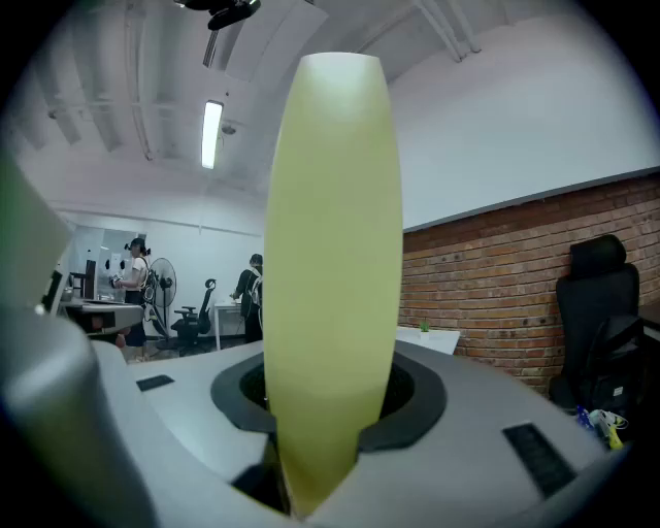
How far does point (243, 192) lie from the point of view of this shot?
Roughly 3057 millimetres.
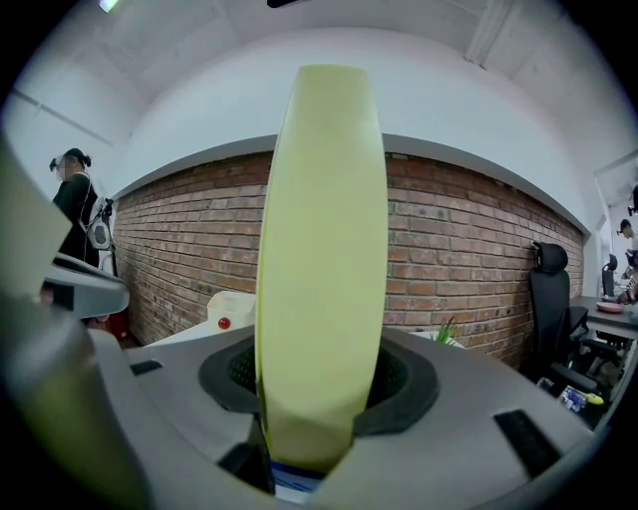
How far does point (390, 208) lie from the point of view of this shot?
Roughly 528 millimetres.
